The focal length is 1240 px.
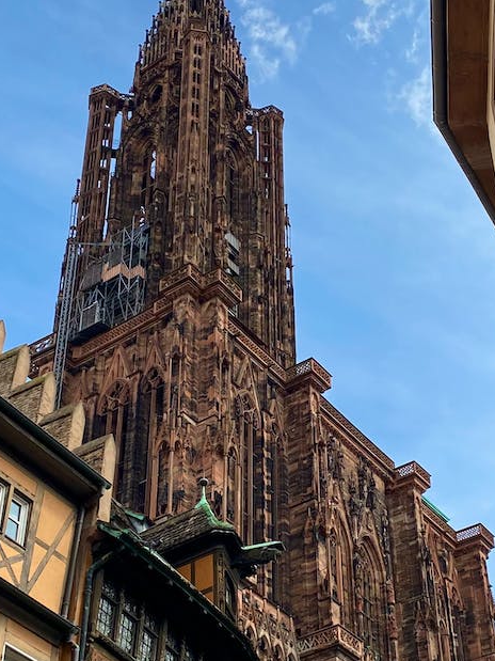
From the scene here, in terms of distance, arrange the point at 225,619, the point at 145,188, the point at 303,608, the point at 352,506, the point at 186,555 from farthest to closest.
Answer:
the point at 145,188 → the point at 352,506 → the point at 303,608 → the point at 186,555 → the point at 225,619

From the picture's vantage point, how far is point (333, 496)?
50.9m

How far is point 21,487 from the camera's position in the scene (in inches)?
565

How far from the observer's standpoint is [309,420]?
51.3 m

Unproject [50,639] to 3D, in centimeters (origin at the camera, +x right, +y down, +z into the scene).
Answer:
(-222, 347, 1374)

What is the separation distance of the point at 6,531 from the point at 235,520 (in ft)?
97.4

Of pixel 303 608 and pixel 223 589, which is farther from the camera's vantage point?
pixel 303 608

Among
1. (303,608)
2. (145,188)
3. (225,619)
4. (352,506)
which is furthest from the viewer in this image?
(145,188)

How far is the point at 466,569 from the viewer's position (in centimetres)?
5812

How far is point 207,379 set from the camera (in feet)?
154

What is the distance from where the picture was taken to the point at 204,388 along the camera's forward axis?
153 feet

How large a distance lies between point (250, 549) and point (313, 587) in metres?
20.8

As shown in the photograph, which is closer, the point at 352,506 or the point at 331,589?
the point at 331,589

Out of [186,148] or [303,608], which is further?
[186,148]

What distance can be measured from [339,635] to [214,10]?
1724 inches

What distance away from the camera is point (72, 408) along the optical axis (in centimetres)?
1651

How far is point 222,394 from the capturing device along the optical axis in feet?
153

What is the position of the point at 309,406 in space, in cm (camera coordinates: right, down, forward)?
(263, 321, 5193)

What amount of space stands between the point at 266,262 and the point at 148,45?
18.9 metres

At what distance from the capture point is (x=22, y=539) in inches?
552

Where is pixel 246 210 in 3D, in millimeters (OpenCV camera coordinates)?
(-8, -5987, 63482)

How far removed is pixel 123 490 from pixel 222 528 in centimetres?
2452

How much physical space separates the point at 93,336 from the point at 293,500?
1174 cm
